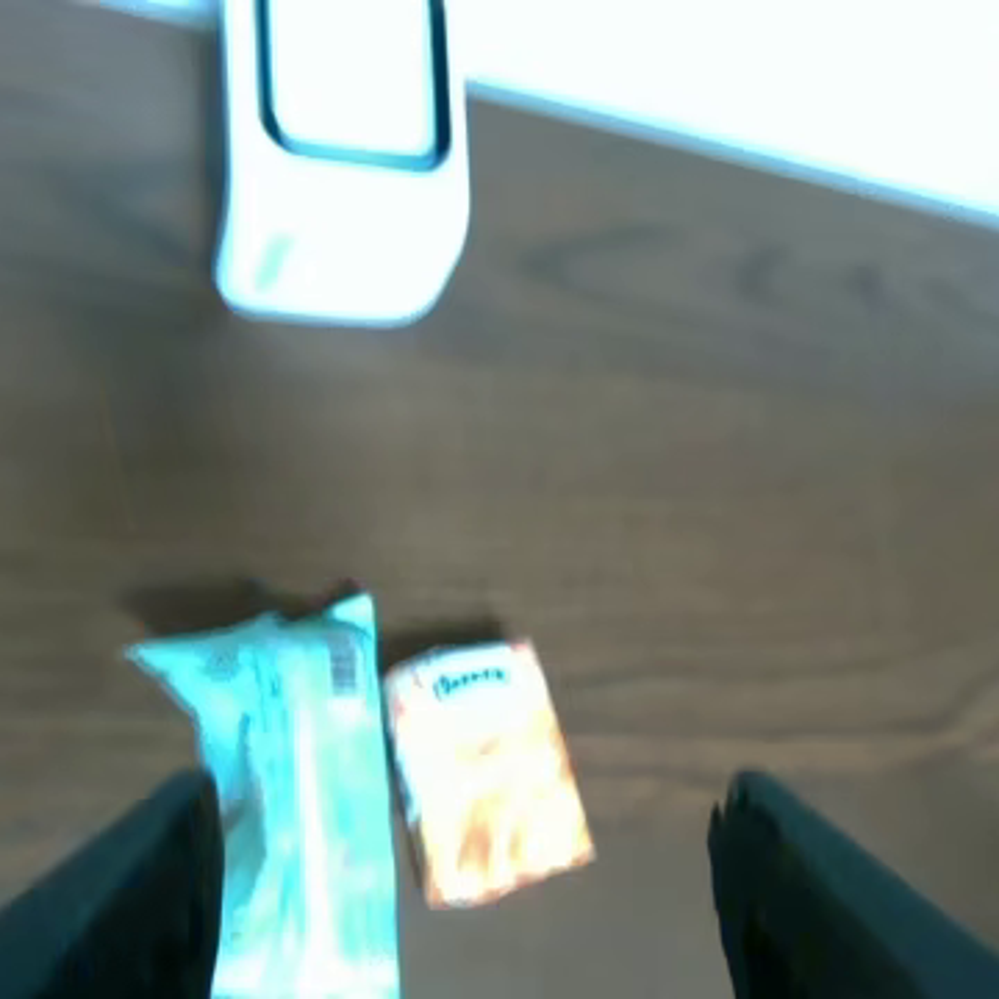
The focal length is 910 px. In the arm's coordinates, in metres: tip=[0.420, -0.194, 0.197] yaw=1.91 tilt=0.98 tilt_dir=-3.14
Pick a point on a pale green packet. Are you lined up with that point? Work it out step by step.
Pale green packet: at (273, 678)
Spot straight below the gripper: (147, 885)
Gap right in the picture ~ 0.026 m
Gap up in the picture ~ 0.060 m
Picture right, in the arm's axes = (cos(yaw), sin(yaw)) = (cos(1.91), sin(1.91)) = (-0.333, 0.943)
Picture up, in the arm's axes = (-sin(yaw), cos(yaw)) = (-0.943, -0.333)
Move = gap right * picture right + gap up * picture up = 0.026 * (-0.333, 0.943) + 0.060 * (-0.943, -0.333) = (-0.065, 0.005) m
New position = tip + move = (0.420, -0.194) + (-0.065, 0.005) = (0.355, -0.189) m
Distance to move = sqrt((-0.065)**2 + 0.005**2) = 0.065 m
Lined up (within 0.02 m)? 0.065 >= 0.02, so no
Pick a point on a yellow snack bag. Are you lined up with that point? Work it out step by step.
Yellow snack bag: at (489, 789)
Spot straight below the gripper: (147, 885)
Gap right in the picture ~ 0.098 m
Gap up in the picture ~ 0.030 m
Picture right, in the arm's axes = (cos(yaw), sin(yaw)) = (cos(1.91), sin(1.91)) = (-0.333, 0.943)
Picture up, in the arm's axes = (-sin(yaw), cos(yaw)) = (-0.943, -0.333)
Move = gap right * picture right + gap up * picture up = 0.098 * (-0.333, 0.943) + 0.030 * (-0.943, -0.333) = (-0.061, 0.082) m
New position = tip + move = (0.420, -0.194) + (-0.061, 0.082) = (0.359, -0.112) m
Distance to move = sqrt((-0.061)**2 + 0.082**2) = 0.102 m
Lined up (within 0.02 m)? 0.102 >= 0.02, so no
